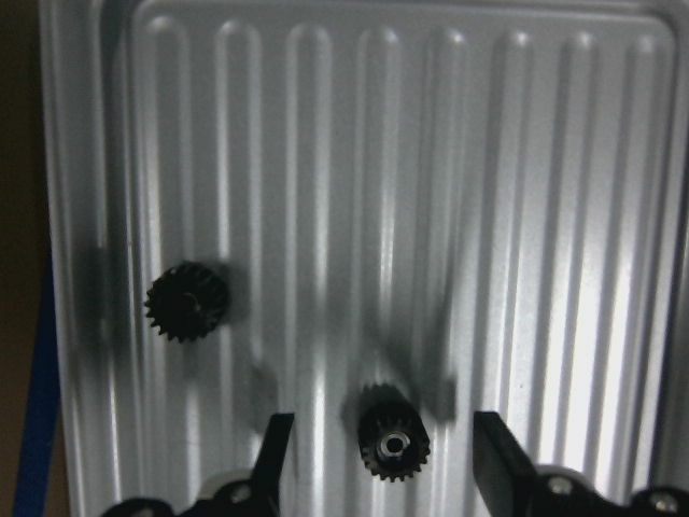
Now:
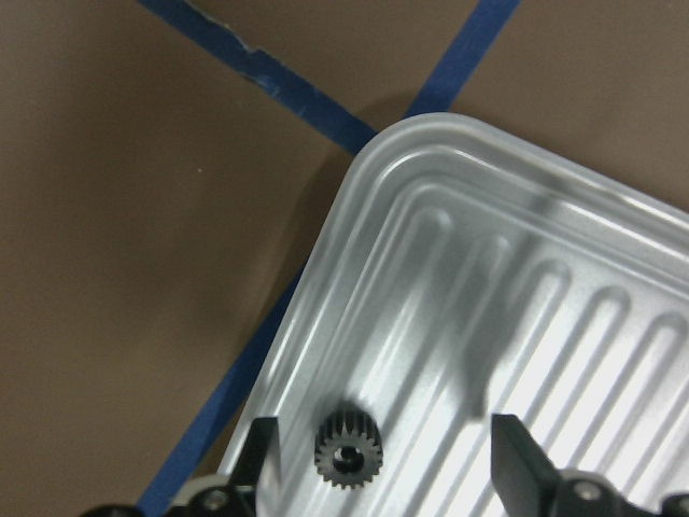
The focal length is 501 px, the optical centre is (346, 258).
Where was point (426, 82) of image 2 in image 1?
out of view
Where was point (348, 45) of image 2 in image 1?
out of view
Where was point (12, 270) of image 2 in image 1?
out of view
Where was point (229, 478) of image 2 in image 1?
on the gripper
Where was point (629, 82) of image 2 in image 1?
out of view
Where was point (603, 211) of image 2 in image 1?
out of view
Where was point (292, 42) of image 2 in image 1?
out of view
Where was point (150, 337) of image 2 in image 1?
out of view
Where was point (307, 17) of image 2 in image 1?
out of view
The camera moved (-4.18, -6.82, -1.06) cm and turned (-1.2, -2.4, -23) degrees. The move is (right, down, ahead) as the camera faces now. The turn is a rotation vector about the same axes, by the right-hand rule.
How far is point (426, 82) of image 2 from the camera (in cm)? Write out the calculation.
In image 1: out of view, so can't triangulate
Depth ≈ 14.8 cm
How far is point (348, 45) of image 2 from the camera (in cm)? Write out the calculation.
In image 1: out of view, so can't triangulate
Depth ≈ 14.7 cm
